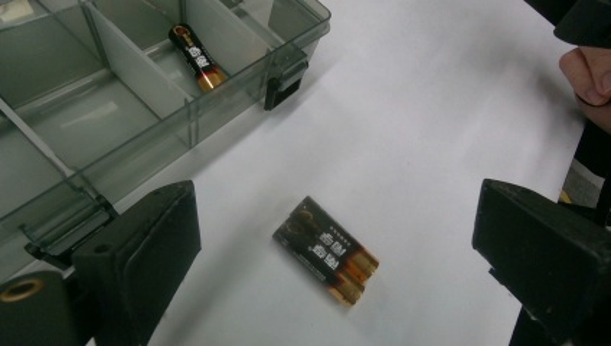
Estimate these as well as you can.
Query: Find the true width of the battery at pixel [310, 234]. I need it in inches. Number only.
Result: 1.0
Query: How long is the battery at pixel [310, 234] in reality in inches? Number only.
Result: 1.9
